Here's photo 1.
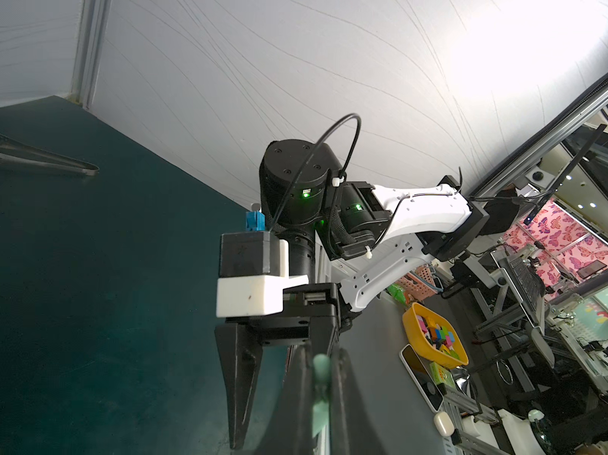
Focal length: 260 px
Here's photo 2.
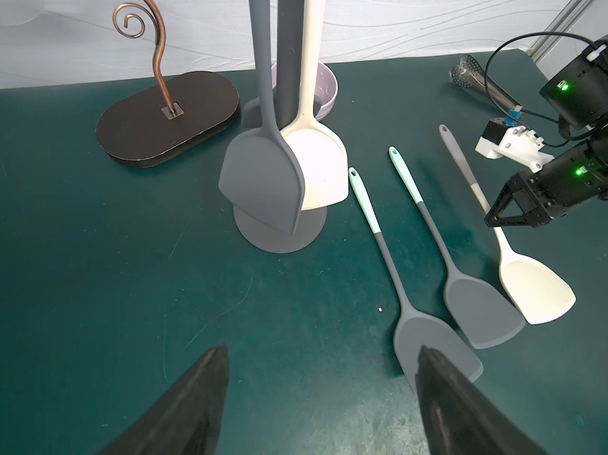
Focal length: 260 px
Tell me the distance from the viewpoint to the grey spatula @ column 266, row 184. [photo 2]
Estimated at 24.6 centimetres.
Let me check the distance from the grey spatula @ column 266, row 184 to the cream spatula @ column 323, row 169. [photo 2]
It comes to 5.9 centimetres.
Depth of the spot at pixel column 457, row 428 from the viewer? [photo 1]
Approximately 69.2 centimetres.
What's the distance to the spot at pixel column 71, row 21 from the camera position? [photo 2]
38.1 centimetres from the camera.
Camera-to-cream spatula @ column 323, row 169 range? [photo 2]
Estimated at 25.7 centimetres.
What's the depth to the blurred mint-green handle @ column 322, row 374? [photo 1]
Somewhere near 8.3 centimetres.
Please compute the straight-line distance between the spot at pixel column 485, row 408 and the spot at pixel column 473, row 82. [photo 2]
Close to 63.9 centimetres.
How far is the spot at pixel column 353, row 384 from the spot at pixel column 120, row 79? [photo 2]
About 57.8 centimetres apart.
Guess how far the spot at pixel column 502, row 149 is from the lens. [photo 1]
Its depth is about 64.2 centimetres.
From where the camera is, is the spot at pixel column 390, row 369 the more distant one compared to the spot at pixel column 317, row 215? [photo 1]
Yes
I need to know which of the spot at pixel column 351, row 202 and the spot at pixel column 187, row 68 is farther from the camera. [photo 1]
My answer is the spot at pixel column 187, row 68.
